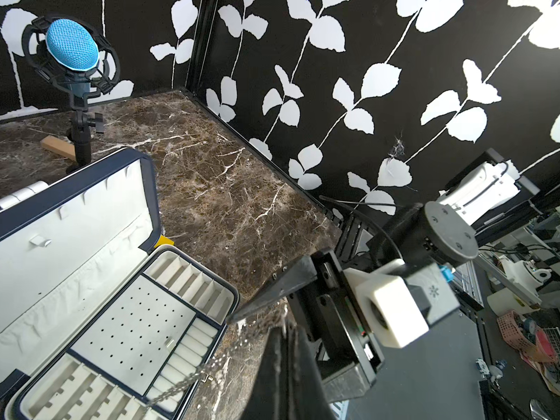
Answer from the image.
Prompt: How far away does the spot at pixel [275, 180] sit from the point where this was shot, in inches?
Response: approximately 29 inches

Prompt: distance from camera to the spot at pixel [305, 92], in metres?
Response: approximately 0.70 metres

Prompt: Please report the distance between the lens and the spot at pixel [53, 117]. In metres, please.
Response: approximately 0.53 metres

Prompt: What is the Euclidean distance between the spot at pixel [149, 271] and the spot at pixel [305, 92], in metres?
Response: approximately 0.60 metres

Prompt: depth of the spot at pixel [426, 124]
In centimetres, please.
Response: approximately 58 centimetres

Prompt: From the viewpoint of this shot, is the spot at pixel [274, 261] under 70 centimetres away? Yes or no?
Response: yes

